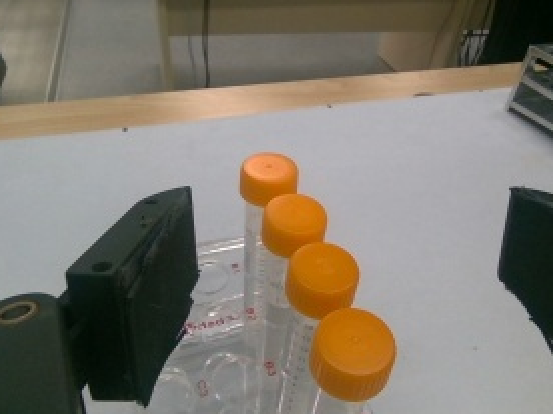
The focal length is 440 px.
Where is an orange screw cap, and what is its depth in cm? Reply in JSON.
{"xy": [267, 173], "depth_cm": 15.6}
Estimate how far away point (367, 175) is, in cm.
36.6
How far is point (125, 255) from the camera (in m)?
0.068
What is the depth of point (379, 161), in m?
0.385
